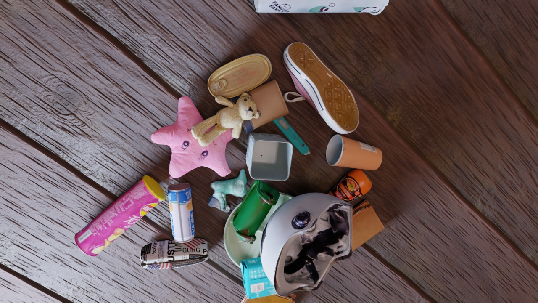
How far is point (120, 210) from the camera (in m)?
0.847
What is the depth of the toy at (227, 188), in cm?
93.5
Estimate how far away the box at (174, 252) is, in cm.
94.0
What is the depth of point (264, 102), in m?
0.876
